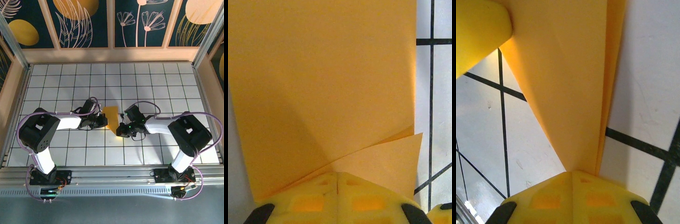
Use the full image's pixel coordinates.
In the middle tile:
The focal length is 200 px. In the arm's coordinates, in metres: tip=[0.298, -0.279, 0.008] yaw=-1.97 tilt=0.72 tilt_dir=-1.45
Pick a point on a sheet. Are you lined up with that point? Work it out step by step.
Sheet: pixel (322, 77)
Spot straight below the gripper: (332, 181)
Gap right in the image ≈ -0.006 m
Gap up in the image ≈ 0.048 m
Image right, in the arm's axes = (cos(yaw), sin(yaw)) = (cos(-1.97), sin(-1.97)) = (-0.389, -0.921)
Image up, in the arm's axes = (-sin(yaw), cos(yaw)) = (0.921, -0.389)
Move = gap right × image right + gap up × image up = -0.006 × (-0.389, -0.921) + 0.048 × (0.921, -0.389) = (0.047, -0.013) m
Goal = tip + move = (0.298, -0.279) + (0.047, -0.013) = (0.345, -0.292) m
Distance to move = √(0.047² + (-0.013)²) = 0.049 m
Lined up (within 0.02 m)? 0.049 ≥ 0.02, so no
